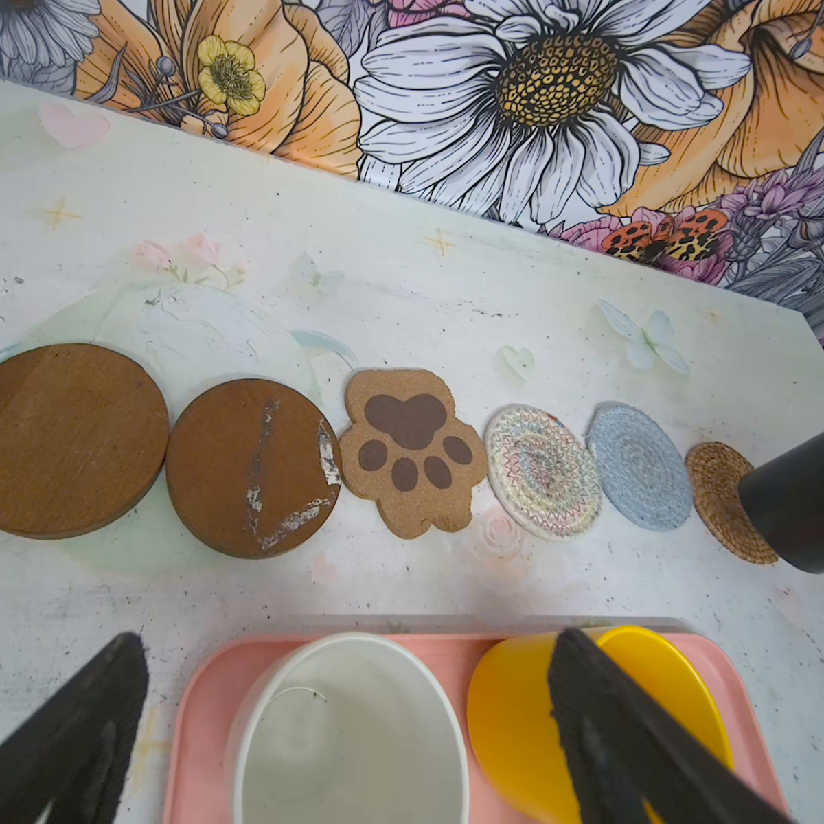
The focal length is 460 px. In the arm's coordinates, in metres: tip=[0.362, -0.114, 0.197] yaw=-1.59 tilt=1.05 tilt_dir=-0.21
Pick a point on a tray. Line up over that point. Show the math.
Tray: pixel (219, 684)
Where the gripper would land: (275, 681)
Error right in the image ~ -0.010 m
Error up in the image ~ 0.002 m
Image right, in the arm's axes = (cos(yaw), sin(yaw)) = (cos(-1.59), sin(-1.59)) = (-0.019, -1.000)
Image up, in the arm's axes = (-sin(yaw), cos(yaw)) = (1.000, -0.019)
Move = error right * image right + error up * image up = -0.010 * (-0.019, -1.000) + 0.002 * (1.000, -0.019) = (0.002, 0.010) m
Target = tip + move = (0.362, -0.114) + (0.002, 0.010) = (0.364, -0.104) m
Distance to move = sqrt(0.002**2 + 0.010**2) = 0.010 m
Already lined up (within 0.02 m)? 0.010 < 0.02, so yes
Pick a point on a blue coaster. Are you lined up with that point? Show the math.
Blue coaster: pixel (640, 465)
Where the gripper would land: (275, 681)
Error right in the image ~ 0.327 m
Error up in the image ~ 0.157 m
Image right, in the arm's axes = (cos(yaw), sin(yaw)) = (cos(-1.59), sin(-1.59)) = (-0.019, -1.000)
Image up, in the arm's axes = (-sin(yaw), cos(yaw)) = (1.000, -0.019)
Move = error right * image right + error up * image up = 0.327 * (-0.019, -1.000) + 0.157 * (1.000, -0.019) = (0.151, -0.330) m
Target = tip + move = (0.362, -0.114) + (0.151, -0.330) = (0.513, -0.444) m
Distance to move = sqrt(0.151**2 + (-0.330)**2) = 0.363 m
Lined up (within 0.02 m)? 0.363 >= 0.02, so no
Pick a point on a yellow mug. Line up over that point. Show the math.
Yellow mug: pixel (512, 725)
Where the gripper would land: (275, 681)
Error right in the image ~ 0.125 m
Error up in the image ~ -0.016 m
Image right, in the arm's axes = (cos(yaw), sin(yaw)) = (cos(-1.59), sin(-1.59)) = (-0.019, -1.000)
Image up, in the arm's axes = (-sin(yaw), cos(yaw)) = (1.000, -0.019)
Move = error right * image right + error up * image up = 0.125 * (-0.019, -1.000) + (-0.016) * (1.000, -0.019) = (-0.018, -0.125) m
Target = tip + move = (0.362, -0.114) + (-0.018, -0.125) = (0.344, -0.239) m
Distance to move = sqrt((-0.018)**2 + (-0.125)**2) = 0.126 m
Already lined up (within 0.02 m)? 0.126 >= 0.02, so no
